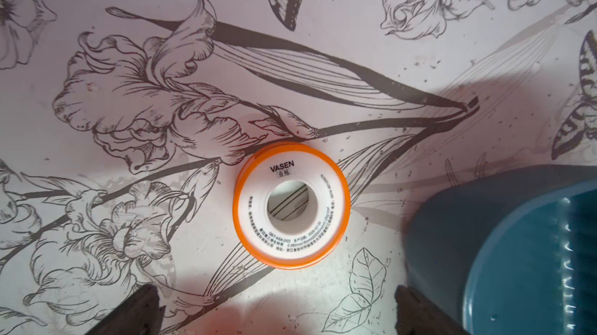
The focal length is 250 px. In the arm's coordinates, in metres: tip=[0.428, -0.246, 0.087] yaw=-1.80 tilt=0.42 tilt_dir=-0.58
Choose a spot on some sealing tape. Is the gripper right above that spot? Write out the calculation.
Sealing tape: at (289, 244)
Going straight down, the gripper lands at: (267, 245)
Offset right in the picture ≈ 0.014 m
Offset up in the picture ≈ -0.001 m
Picture right, in the arm's axes = (cos(yaw), sin(yaw)) = (cos(-1.80), sin(-1.80)) = (-0.227, -0.974)
Picture up, in the arm's axes = (-sin(yaw), cos(yaw)) = (0.974, -0.227)
Move = offset right * picture right + offset up * picture up = 0.014 * (-0.227, -0.974) + (-0.001) * (0.974, -0.227) = (-0.004, -0.013) m
Goal = tip + move = (0.428, -0.246) + (-0.004, -0.013) = (0.424, -0.259) m
Distance to move = sqrt((-0.004)^2 + (-0.013)^2) = 0.014 m
Lined up (within 0.02 m)? 0.014 < 0.02, so yes
